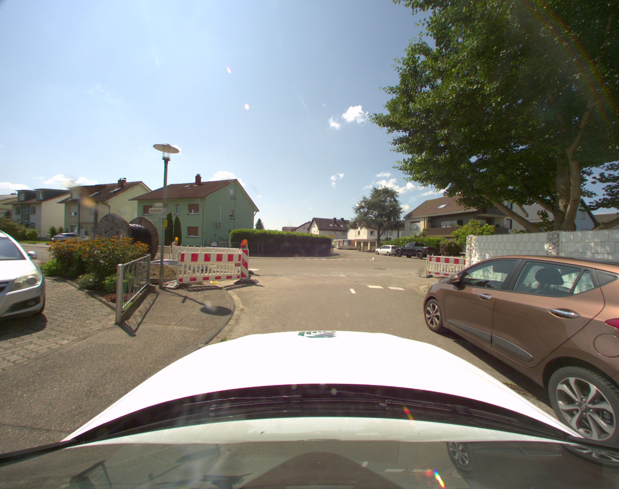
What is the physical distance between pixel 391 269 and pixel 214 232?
2279cm

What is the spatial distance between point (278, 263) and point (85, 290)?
931 cm

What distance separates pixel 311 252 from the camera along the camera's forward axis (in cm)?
2614

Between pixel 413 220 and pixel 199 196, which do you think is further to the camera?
pixel 413 220

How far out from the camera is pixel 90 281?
19.9 ft

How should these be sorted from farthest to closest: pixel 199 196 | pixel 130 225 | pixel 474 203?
pixel 199 196 → pixel 130 225 → pixel 474 203

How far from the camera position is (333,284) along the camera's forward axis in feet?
27.0

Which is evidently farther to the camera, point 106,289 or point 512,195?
point 512,195

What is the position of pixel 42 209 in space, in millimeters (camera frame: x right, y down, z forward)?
(-45784, -5512, 39093)

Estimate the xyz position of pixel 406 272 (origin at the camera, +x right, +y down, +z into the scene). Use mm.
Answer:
(5207, 1608, 13030)

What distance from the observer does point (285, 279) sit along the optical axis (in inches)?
361

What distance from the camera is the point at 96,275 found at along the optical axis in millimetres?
6133

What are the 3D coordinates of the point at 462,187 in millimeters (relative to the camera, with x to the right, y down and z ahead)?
(4624, -1726, 7216)

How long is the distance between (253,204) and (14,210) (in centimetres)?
4572

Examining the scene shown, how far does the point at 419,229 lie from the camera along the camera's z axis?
1608 inches

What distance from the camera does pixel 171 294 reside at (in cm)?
636

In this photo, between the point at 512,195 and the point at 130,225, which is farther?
the point at 130,225

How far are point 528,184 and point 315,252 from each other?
66.7 ft

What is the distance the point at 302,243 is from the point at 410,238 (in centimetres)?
1868

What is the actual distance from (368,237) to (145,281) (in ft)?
201

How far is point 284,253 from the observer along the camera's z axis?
23.6 m

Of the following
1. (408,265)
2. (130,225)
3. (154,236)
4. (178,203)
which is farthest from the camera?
(178,203)

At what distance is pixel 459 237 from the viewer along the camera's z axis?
2840 cm
